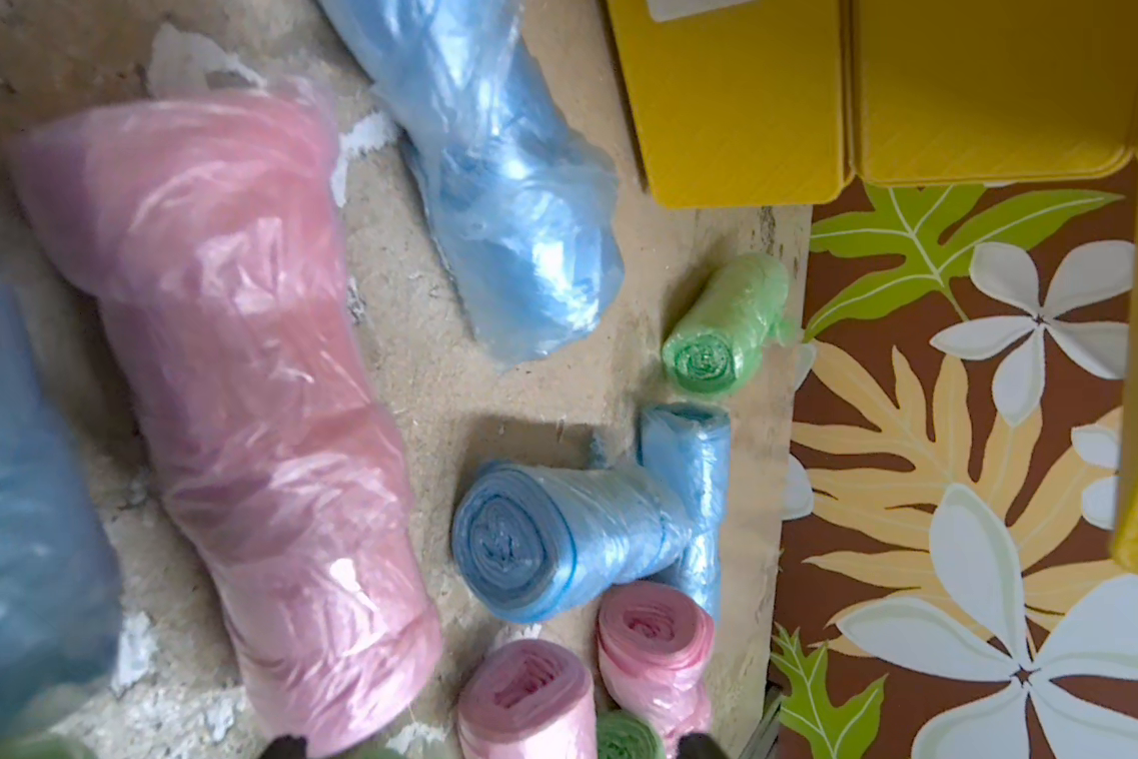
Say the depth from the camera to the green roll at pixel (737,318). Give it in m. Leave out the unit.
0.306
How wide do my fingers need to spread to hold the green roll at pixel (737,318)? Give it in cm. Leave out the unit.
3.6
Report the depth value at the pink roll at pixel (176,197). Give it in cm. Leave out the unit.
8.5
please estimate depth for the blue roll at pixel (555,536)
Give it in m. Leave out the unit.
0.171
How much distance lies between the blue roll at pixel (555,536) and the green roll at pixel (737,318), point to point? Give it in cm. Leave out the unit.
17.6
